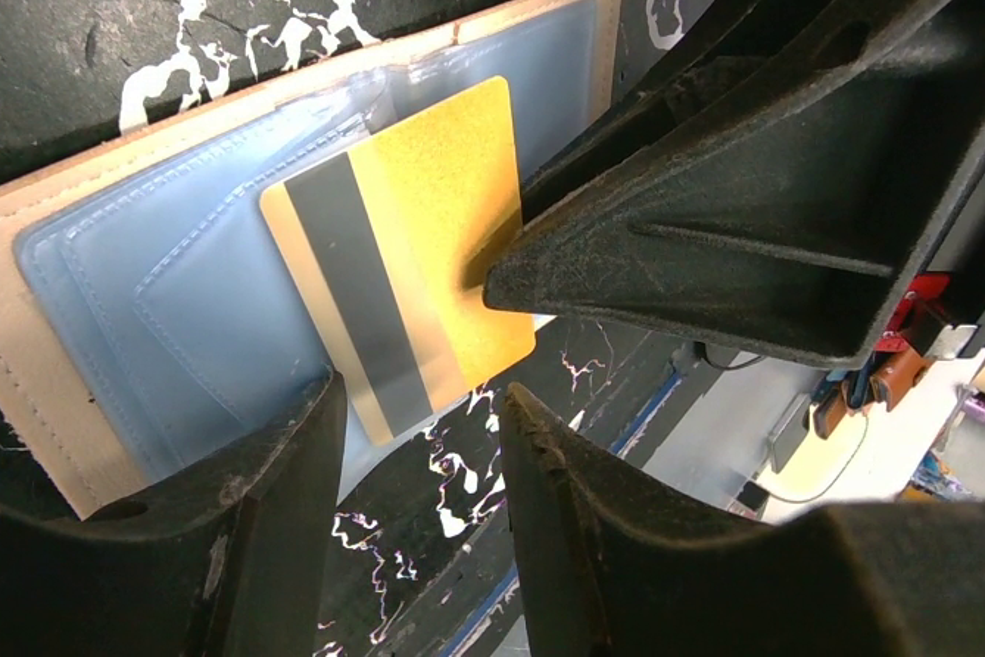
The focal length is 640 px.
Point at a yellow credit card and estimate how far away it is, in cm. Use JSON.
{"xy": [396, 218], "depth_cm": 13.3}
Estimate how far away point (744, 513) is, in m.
0.748
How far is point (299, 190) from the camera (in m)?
0.119
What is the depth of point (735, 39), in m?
0.131
